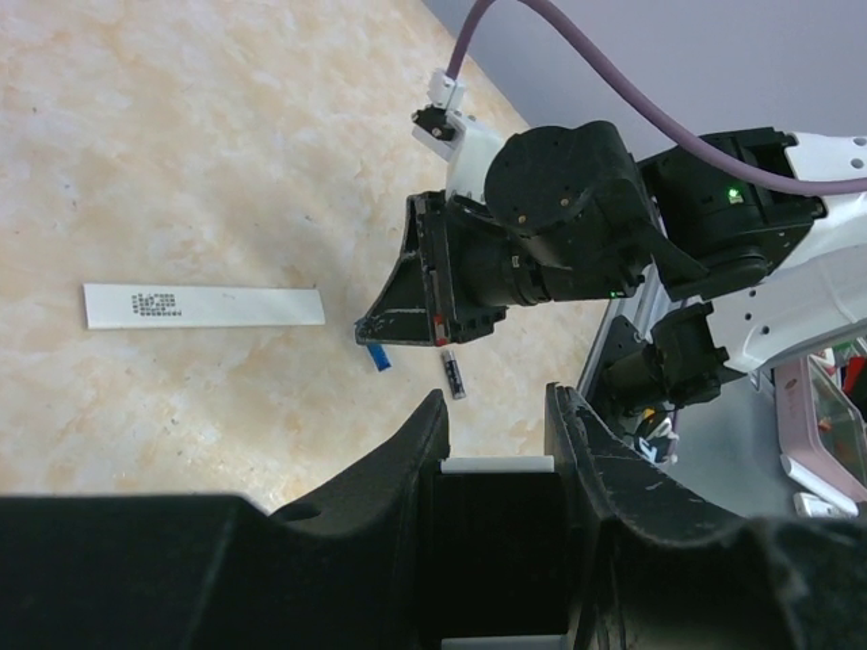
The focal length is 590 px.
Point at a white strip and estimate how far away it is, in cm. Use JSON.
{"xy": [122, 305], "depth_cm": 35.0}
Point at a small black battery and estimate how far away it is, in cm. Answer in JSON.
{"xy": [454, 369], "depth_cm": 50.5}
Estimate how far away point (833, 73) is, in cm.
65.9
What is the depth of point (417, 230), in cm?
37.1
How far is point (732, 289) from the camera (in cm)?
32.4
